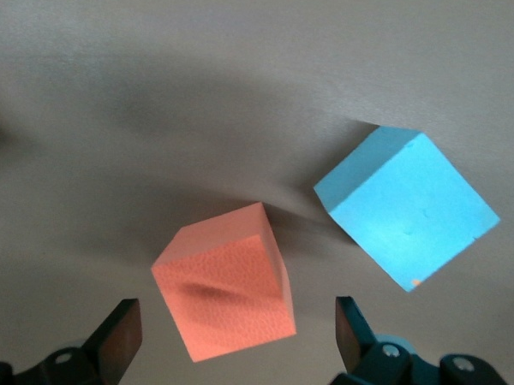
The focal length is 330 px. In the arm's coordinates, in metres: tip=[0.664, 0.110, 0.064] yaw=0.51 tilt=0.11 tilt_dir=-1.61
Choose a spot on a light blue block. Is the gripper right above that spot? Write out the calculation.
Light blue block: at (407, 215)
Spot straight below the gripper: (239, 295)
Offset right in the image ≈ 0.083 m
Offset up in the image ≈ 0.042 m
Image right, in the arm's axes = (cos(yaw), sin(yaw)) = (cos(0.51), sin(0.51)) = (0.873, 0.488)
Image up, in the arm's axes = (-sin(yaw), cos(yaw)) = (-0.488, 0.873)
Move = offset right × image right + offset up × image up = 0.083 × (0.873, 0.488) + 0.042 × (-0.488, 0.873) = (0.052, 0.077) m
Goal = tip + move = (0.664, 0.110) + (0.052, 0.077) = (0.716, 0.187) m
Distance to move = √(0.052² + 0.077²) = 0.093 m
Lined up (within 0.02 m)? 0.093 ≥ 0.02, so no
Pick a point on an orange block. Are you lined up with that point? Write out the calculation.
Orange block: at (225, 288)
Spot straight below the gripper: (239, 295)
Offset right in the image ≈ -0.007 m
Offset up in the image ≈ 0.004 m
Image right, in the arm's axes = (cos(yaw), sin(yaw)) = (cos(0.51), sin(0.51)) = (0.873, 0.488)
Image up, in the arm's axes = (-sin(yaw), cos(yaw)) = (-0.488, 0.873)
Move = offset right × image right + offset up × image up = -0.007 × (0.873, 0.488) + 0.004 × (-0.488, 0.873) = (-0.008, 0.000) m
Goal = tip + move = (0.664, 0.110) + (-0.008, 0.000) = (0.656, 0.110) m
Distance to move = √((-0.008)² + 0.000²) = 0.008 m
Lined up (within 0.02 m)? 0.008 < 0.02, so yes
